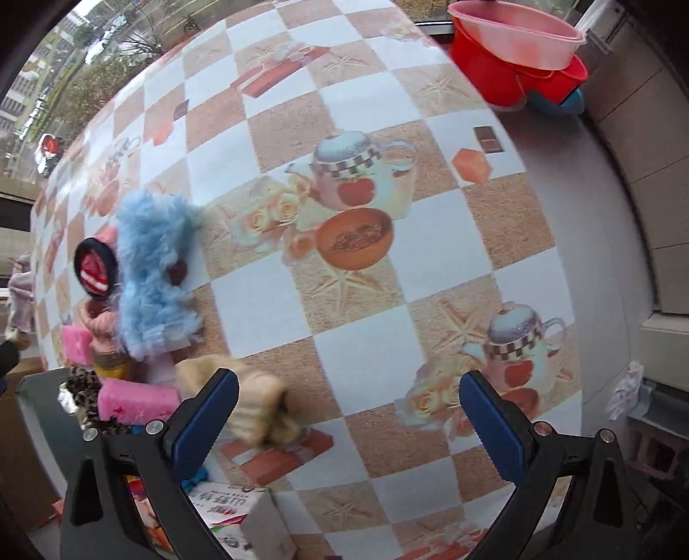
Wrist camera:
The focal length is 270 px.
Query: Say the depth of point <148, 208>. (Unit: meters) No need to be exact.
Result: 0.15
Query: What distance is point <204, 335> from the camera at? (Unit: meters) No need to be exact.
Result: 0.19
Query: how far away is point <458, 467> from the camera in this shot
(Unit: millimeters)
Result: 165
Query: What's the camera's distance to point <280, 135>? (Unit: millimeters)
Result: 180
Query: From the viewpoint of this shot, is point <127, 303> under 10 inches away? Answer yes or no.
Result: Yes
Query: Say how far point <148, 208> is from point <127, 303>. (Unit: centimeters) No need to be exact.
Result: 7
